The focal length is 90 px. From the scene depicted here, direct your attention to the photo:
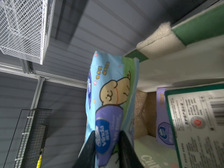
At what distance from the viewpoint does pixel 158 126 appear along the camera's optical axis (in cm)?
24.8

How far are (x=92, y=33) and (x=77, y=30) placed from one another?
5.9 cm

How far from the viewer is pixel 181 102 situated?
16.5 cm

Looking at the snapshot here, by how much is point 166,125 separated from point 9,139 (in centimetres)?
80.1

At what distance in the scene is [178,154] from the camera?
16.1cm

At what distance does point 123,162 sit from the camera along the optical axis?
0.069 metres

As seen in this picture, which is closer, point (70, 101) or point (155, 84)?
point (155, 84)

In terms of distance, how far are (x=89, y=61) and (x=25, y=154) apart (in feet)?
2.097

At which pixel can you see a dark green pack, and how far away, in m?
(205, 123), 0.146 m

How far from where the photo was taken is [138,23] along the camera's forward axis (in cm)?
34.2

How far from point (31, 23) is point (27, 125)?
2.053ft

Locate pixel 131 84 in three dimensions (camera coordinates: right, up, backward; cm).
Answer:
(1.8, -0.1, -8.9)

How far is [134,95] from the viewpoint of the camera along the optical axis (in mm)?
91

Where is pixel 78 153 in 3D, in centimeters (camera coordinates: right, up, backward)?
(-26.0, -50.1, -72.9)

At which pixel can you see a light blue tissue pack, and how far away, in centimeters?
(109, 94), 7.8 centimeters

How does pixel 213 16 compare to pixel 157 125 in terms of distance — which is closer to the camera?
pixel 213 16

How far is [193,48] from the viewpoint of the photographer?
0.095 metres

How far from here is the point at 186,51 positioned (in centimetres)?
10.1

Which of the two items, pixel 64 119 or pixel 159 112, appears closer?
pixel 159 112

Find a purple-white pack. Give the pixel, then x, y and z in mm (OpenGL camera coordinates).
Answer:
[162, 116], at (127, -77, -245)
